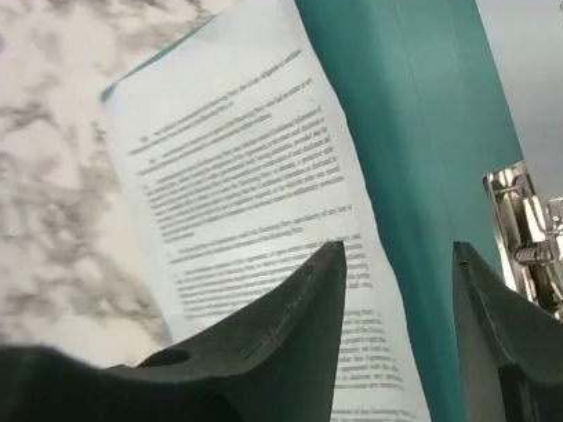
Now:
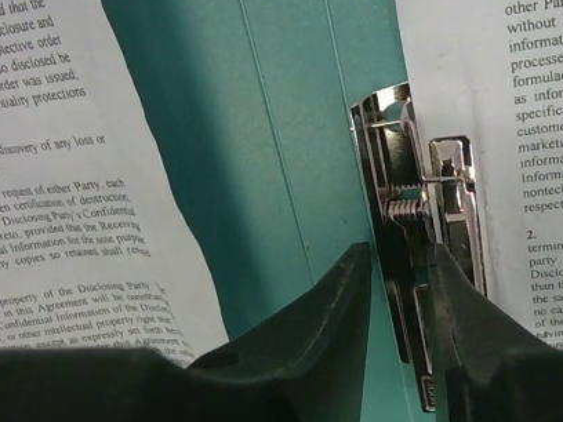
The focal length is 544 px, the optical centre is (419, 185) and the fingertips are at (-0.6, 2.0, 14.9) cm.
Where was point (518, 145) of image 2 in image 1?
out of view
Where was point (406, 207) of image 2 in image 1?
[528, 255]
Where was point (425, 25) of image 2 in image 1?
[530, 116]
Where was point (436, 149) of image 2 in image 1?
[549, 208]
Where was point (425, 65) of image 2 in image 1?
[534, 145]
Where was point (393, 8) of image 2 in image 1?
[507, 108]
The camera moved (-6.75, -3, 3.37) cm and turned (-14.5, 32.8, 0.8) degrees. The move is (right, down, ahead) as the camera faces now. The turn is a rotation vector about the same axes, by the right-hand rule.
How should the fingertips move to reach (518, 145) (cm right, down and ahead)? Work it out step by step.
In image 1: out of view, so can't triangulate
Estimated depth ≈ 14.3 cm
Right of the camera = (x - centre x) · depth / focal length = (518 - 419) · 14.3 / 544 = 2.6 cm
Down from the camera = (y - centre y) · depth / focal length = (145 - 185) · 14.3 / 544 = -1.1 cm
Offset = (right, down, depth) - fingertips = (2.6, -1.1, 14.3) - (-0.6, 2.0, 14.9) = (3.2, -3.1, -0.6) cm
If I closed now, would that point be between the fingertips? no
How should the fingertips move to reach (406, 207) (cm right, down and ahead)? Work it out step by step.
In image 1: (528, 255)
Lens distortion: small
With the camera's turn undone = (528, 255) rotated by (14.5, -32.8, -0.8) degrees = (203, 113)
Parallax in x = 203 - 406 = -203 px
Pixels from centre = 203 - 419 = -216 px
Depth = (focal length · move right - pixels from centre · move ahead) / parallax = (544 · (-6.75) - (-216) · 3.37) / (-203) = (-3672 - (-727.92)) / (-203) = -2944.08 / (-203) = 14.5 cm
Right of the camera = (x - centre x) · depth / focal length = (406 - 419) · 14.5 / 544 = -0.3 cm
Down from the camera = (y - centre y) · depth / focal length = (207 - 185) · 14.5 / 544 = 0.6 cm
Offset = (right, down, depth) - fingertips = (-0.3, 0.6, 14.5) - (-0.6, 2.0, 14.9) = (0.3, -1.4, -0.4) cm
If I closed now, would that point be between the fingertips? maybe
